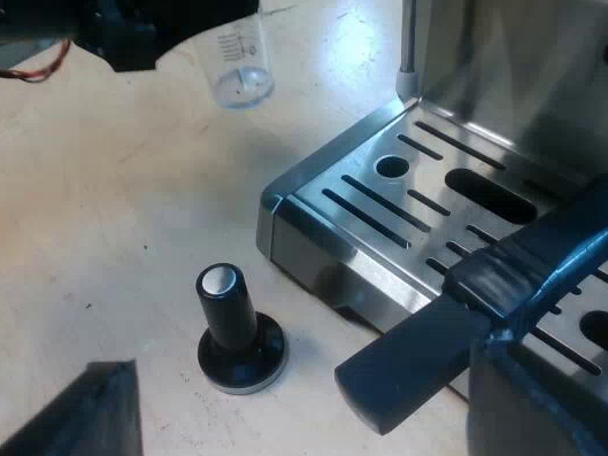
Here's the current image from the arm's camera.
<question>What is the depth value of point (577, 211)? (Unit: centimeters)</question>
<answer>23.3 cm</answer>
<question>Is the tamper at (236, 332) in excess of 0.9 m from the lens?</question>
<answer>Nope</answer>
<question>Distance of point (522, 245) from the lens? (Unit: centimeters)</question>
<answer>22.6 cm</answer>
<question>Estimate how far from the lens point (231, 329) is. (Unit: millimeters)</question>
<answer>364 mm</answer>
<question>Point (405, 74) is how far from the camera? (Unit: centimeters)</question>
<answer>41.2 cm</answer>
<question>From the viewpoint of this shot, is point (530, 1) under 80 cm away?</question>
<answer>Yep</answer>
